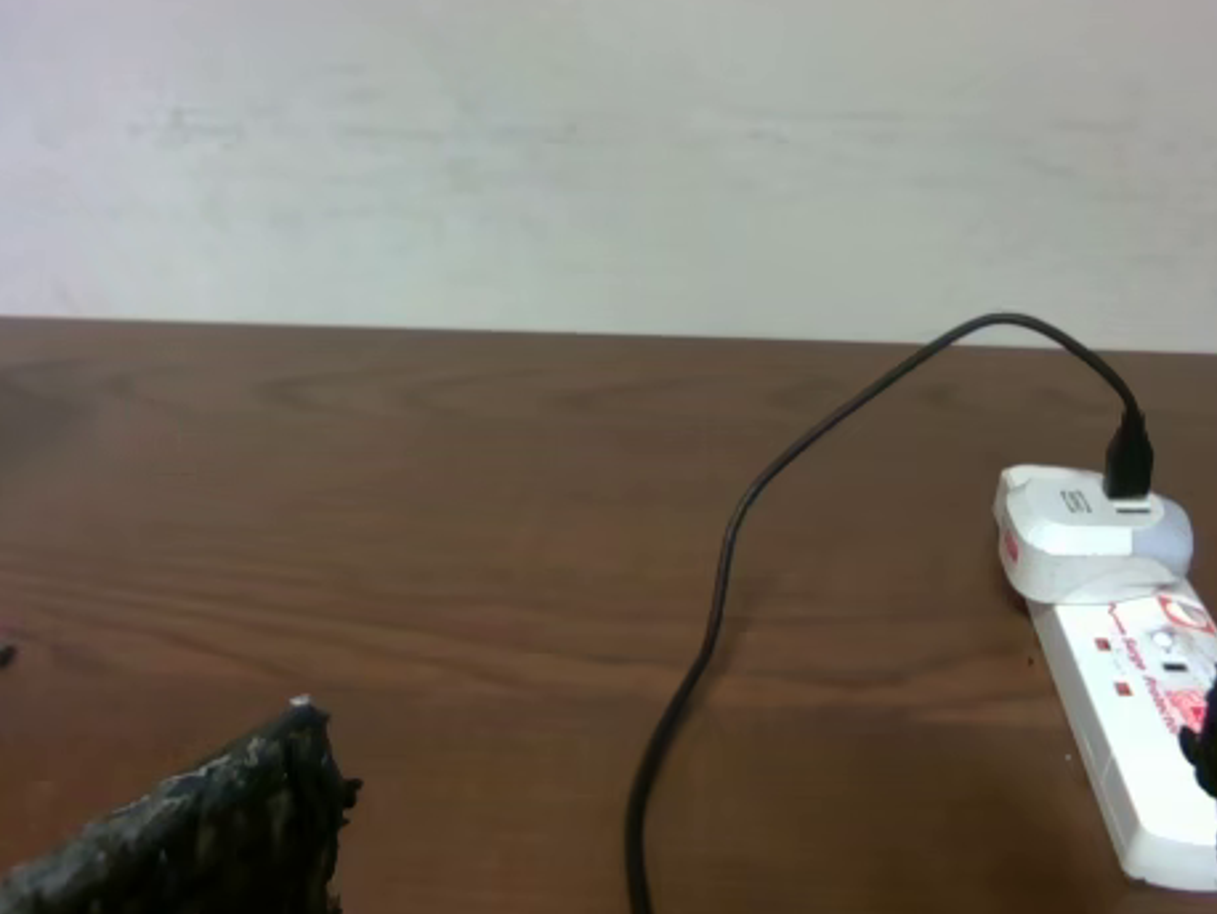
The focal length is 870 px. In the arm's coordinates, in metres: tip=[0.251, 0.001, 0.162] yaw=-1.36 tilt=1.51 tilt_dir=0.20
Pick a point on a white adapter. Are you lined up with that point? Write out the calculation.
White adapter: pixel (1098, 553)
Where the gripper would land, going straight down: below the picture
Gap right in the picture ≈ 0.137 m
Gap up in the picture ≈ 0.199 m
Picture right, in the arm's axes = (cos(yaw), sin(yaw)) = (cos(-1.36), sin(-1.36)) = (0.209, -0.978)
Picture up, in the arm's axes = (-sin(yaw), cos(yaw)) = (0.978, 0.209)
Move = gap right × picture right + gap up × picture up = 0.137 × (0.209, -0.978) + 0.199 × (0.978, 0.209) = (0.223, -0.092) m
Target = tip + move = (0.251, 0.001) + (0.223, -0.092) = (0.474, -0.091) m
Distance to move = √(0.223² + (-0.092)²) = 0.241 m
Lined up (within 0.02 m)? 0.241 ≥ 0.02, so no
